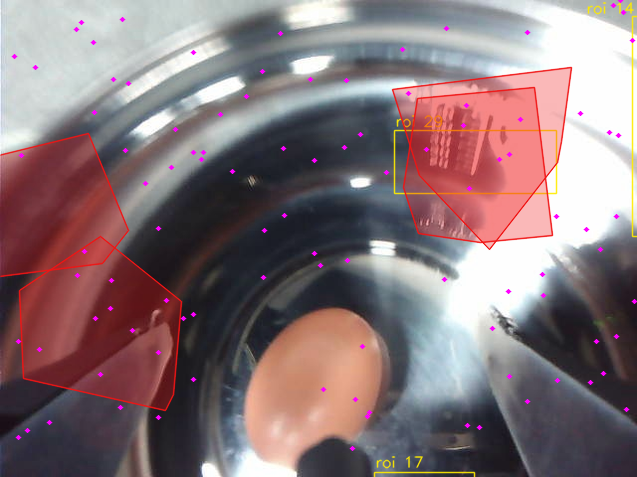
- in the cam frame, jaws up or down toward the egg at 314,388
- Down
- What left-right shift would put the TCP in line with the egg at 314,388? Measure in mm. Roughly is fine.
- Left: 3 millimeters
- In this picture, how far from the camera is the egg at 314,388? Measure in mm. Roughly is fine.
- Roughly 141 millimeters
